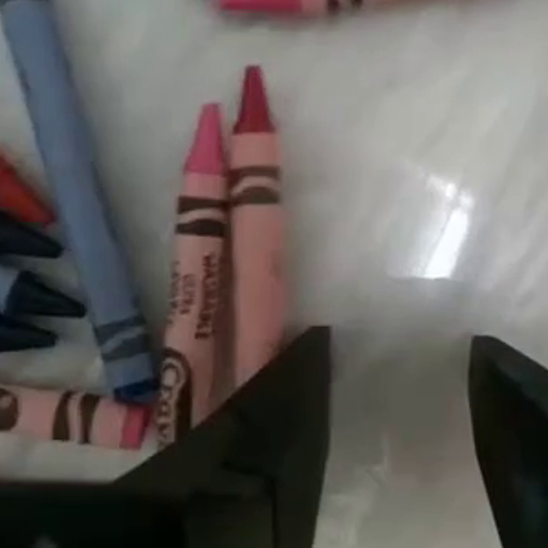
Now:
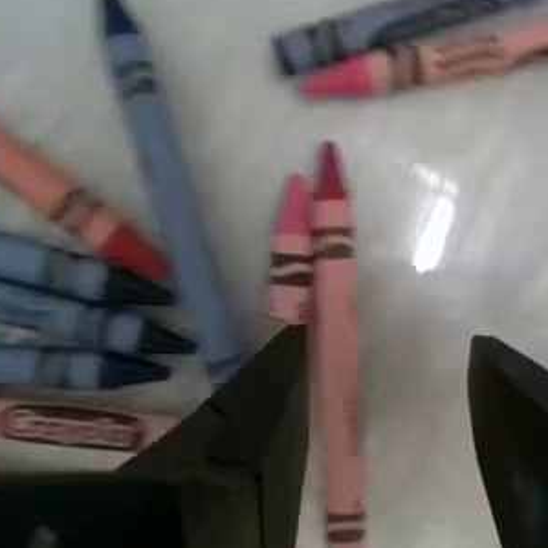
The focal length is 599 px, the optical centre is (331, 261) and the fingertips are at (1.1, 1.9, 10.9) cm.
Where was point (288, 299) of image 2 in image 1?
[196, 252]
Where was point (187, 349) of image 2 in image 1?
[74, 310]
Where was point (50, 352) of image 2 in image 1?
out of view
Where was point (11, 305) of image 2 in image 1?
out of view
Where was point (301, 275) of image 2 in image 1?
[213, 224]
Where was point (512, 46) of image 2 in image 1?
out of view
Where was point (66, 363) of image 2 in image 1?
out of view
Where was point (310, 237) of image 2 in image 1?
[226, 178]
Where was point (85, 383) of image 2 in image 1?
out of view
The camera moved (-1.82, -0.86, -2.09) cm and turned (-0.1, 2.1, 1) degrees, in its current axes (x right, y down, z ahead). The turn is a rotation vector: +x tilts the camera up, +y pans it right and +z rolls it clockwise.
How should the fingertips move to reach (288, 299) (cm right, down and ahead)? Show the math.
In image 1: (196, 252)
Lens distortion: small
Without the rotation = (196, 252) rotated by (0.1, -2.1, -1) degrees = (173, 253)
Parallax in x = 173 − 288 = -115 px
Pixels from centre = 173 − 331 = -158 px
Depth = (focal length × move right − pixels from centre × move ahead) / parallax = (599 × (-1.82) − (-158) × (-2.09)) / (-115) = (-1090.18 − 330.22) / (-115) = -1420.4 / (-115) = 12.4 cm
Right of the camera = (x − centre x) × depth / focal length = (288 − 331) × 12.4 / 599 = -0.9 cm
Down from the camera = (y − centre y) × depth / focal length = (299 − 261) × 12.4 / 599 = 0.8 cm
Offset = (right, down, depth) − fingertips = (-0.9, 0.8, 12.4) − (1.1, 1.9, 10.9) = (-2.0, -1.1, 1.5) cm
Between the fingers? no
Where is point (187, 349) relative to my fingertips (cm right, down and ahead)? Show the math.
In image 1: (74, 310)
Lens distortion: small
Without the rotation = (74, 310) rotated by (0.1, -2.1, -1) degrees = (49, 314)
Parallax in x = 49 − 187 = -138 px
Pixels from centre = 49 − 331 = -282 px
Depth = (focal length × move right − pixels from centre × move ahead) / parallax = (599 × (-1.82) − (-282) × (-2.09)) / (-138) = (-1090.18 − 589.38) / (-138) = -1679.56 / (-138) = 12.2 cm
Right of the camera = (x − centre x) × depth / focal length = (187 − 331) × 12.2 / 599 = -2.9 cm
Down from the camera = (y − centre y) × depth / focal length = (349 − 261) × 12.2 / 599 = 1.8 cm
Offset = (right, down, depth) − fingertips = (-2.9, 1.8, 12.2) − (1.1, 1.9, 10.9) = (-4.0, -0.1, 1.3) cm
Between the fingers? maybe
